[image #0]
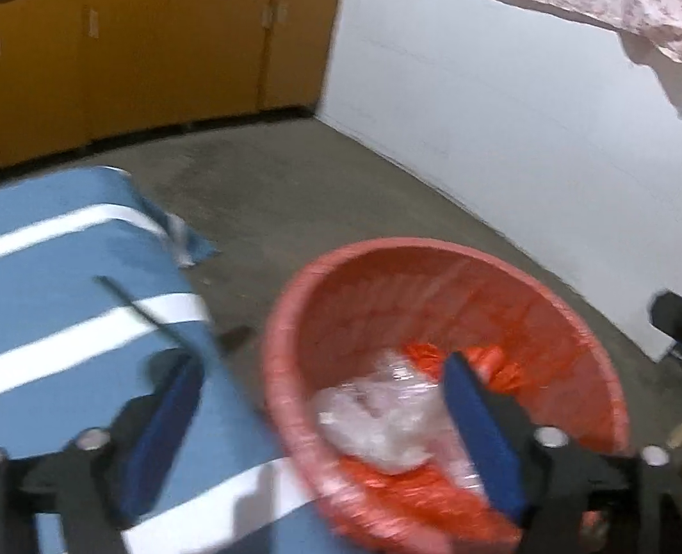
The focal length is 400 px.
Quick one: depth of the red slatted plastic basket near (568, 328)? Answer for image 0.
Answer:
Somewhere near 31.1 cm.
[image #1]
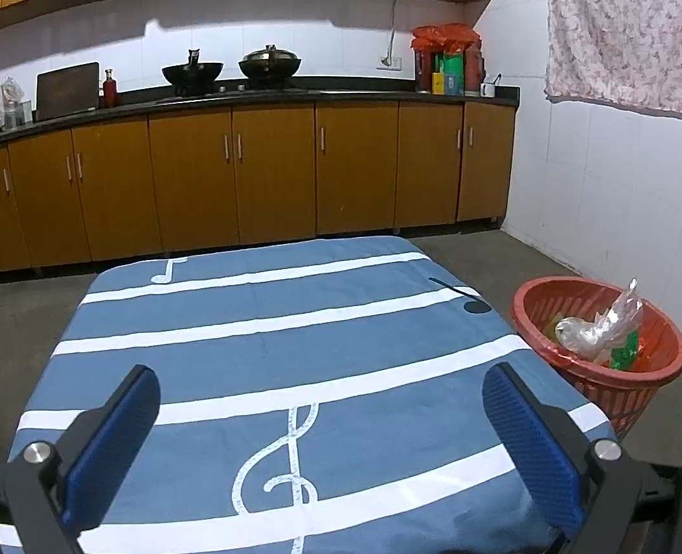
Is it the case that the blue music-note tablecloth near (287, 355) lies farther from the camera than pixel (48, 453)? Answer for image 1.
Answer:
Yes.
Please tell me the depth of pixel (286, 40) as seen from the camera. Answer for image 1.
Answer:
Roughly 193.9 cm from the viewpoint.
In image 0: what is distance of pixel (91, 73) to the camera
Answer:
It's 107.7 cm away.
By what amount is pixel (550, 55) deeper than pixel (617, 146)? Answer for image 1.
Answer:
It's 20.0 cm deeper.
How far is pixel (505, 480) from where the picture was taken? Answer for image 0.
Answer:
Looks like 7.1 cm.
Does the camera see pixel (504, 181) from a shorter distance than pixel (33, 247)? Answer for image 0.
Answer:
No.
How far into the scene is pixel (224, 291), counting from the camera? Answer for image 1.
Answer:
Approximately 52.5 cm.
